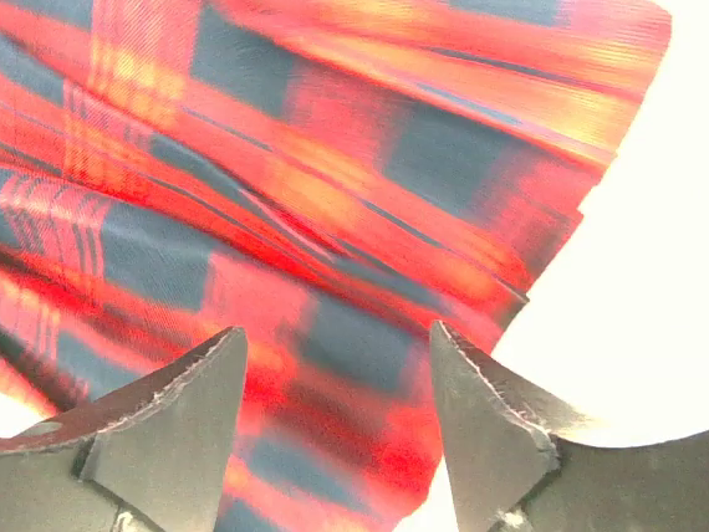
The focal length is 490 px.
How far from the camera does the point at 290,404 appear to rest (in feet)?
0.69

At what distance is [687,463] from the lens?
0.04 m

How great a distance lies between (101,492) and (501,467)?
0.06 metres

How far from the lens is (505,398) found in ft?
0.29

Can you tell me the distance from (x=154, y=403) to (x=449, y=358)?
68 mm

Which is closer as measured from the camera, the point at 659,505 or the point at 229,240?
the point at 659,505

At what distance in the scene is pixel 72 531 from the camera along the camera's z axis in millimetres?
61

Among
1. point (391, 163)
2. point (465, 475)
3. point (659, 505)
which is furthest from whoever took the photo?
point (391, 163)

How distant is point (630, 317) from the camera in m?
0.20

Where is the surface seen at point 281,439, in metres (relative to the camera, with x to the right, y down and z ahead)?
(-0.032, 0.075, 0.212)

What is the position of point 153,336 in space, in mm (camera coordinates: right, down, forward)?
(-86, 30, 208)

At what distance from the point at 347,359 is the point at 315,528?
0.276ft

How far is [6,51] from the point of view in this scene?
0.19 meters

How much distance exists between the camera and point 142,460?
0.08 m

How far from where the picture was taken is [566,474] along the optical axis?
0.05 meters

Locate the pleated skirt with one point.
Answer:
(327, 194)

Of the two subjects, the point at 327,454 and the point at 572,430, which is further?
the point at 327,454

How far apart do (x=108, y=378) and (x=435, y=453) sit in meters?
0.14
